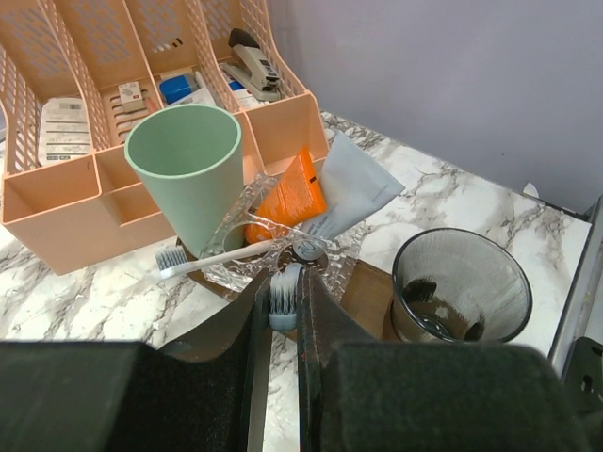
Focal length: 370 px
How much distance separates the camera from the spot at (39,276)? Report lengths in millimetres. 382 millimeters
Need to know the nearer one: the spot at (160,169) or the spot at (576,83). the spot at (160,169)
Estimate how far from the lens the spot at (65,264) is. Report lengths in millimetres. 374 millimeters
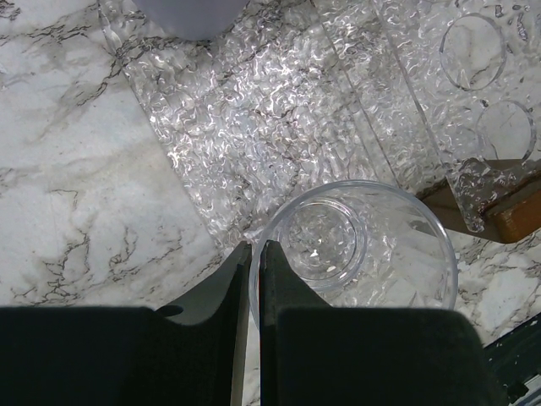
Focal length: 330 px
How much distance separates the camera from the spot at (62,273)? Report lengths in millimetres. 200 millimeters
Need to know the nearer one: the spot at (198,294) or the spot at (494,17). the spot at (198,294)
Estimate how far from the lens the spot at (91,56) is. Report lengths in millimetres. 189 millimeters
